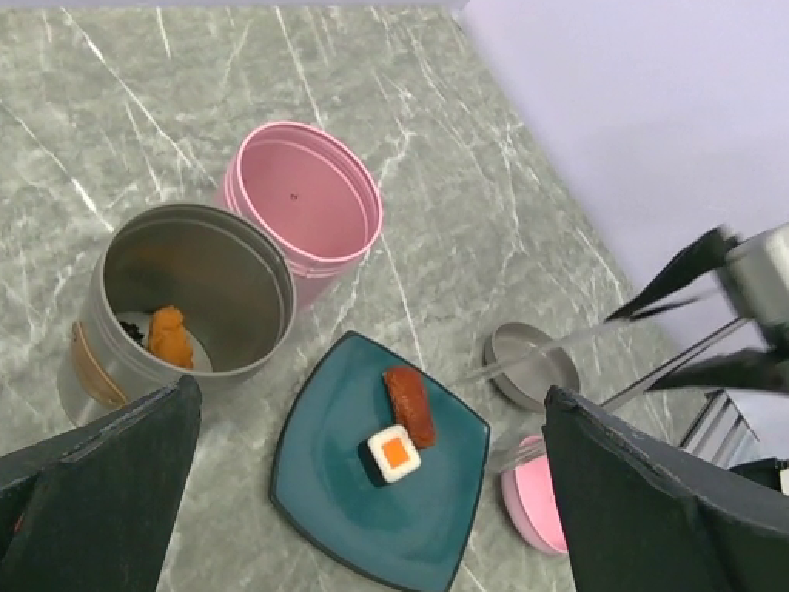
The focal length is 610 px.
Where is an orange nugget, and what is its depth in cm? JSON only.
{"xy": [168, 333], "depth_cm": 40.7}
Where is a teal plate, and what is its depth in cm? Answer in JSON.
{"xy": [401, 534], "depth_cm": 48.3}
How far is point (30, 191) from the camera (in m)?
0.445
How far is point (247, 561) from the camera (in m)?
0.423
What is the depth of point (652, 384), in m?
0.412
